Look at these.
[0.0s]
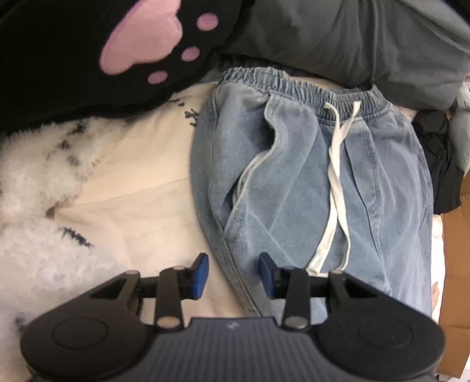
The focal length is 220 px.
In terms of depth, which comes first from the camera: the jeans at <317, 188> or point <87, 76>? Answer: Point <87, 76>.
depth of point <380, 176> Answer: 37.7 cm.
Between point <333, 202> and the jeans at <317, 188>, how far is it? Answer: 3.5 cm.
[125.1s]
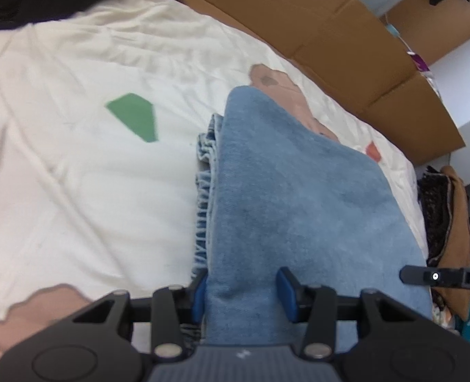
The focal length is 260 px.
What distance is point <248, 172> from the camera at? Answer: 14.9 cm.
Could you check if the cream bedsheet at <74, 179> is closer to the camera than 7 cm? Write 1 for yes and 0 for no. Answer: 0
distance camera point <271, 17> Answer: 45.5 cm.
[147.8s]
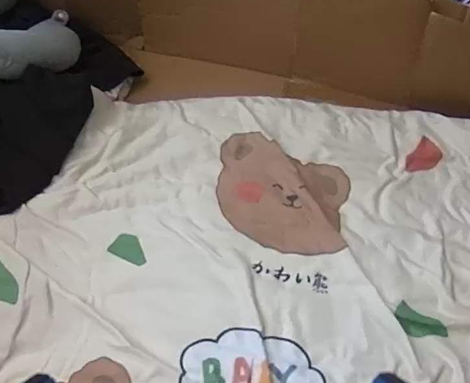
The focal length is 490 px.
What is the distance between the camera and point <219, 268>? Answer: 61.1 cm.
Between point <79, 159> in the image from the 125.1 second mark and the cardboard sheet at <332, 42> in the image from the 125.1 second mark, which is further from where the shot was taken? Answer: The cardboard sheet at <332, 42> in the image from the 125.1 second mark.
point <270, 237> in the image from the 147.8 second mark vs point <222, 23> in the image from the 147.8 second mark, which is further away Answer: Point <222, 23> in the image from the 147.8 second mark.
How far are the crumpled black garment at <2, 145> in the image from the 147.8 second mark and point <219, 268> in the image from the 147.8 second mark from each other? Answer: 37.3 cm.
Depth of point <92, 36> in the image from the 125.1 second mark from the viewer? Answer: 20.8 cm.
